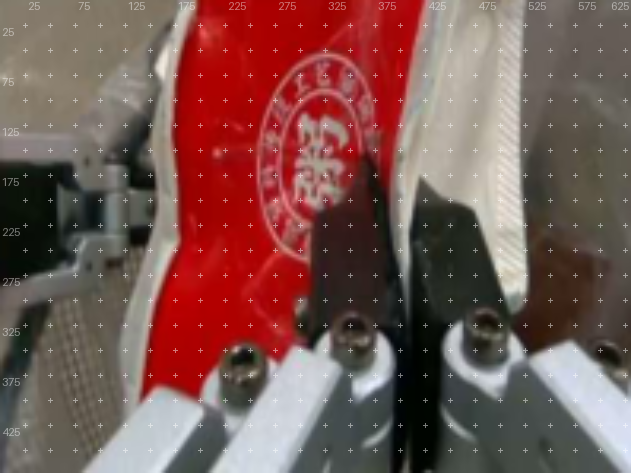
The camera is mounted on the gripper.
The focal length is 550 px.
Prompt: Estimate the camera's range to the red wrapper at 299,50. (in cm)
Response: 14.0

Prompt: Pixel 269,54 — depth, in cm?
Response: 14.3

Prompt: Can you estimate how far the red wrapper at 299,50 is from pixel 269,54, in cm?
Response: 0.9

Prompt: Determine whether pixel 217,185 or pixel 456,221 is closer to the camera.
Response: pixel 456,221

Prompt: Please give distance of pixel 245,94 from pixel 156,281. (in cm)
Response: 4.5

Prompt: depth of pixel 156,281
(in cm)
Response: 15.1

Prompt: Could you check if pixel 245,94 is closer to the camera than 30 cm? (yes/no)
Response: Yes.

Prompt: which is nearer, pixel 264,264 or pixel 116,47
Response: pixel 264,264

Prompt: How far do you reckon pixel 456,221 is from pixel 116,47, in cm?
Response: 117.7

